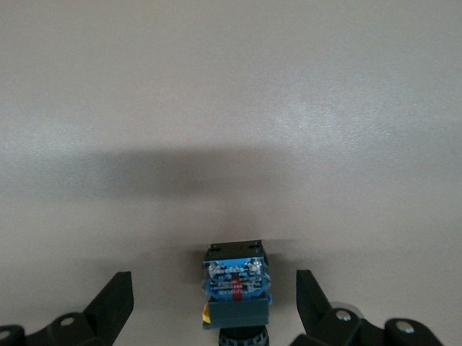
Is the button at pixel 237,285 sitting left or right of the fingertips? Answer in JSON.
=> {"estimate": "right"}
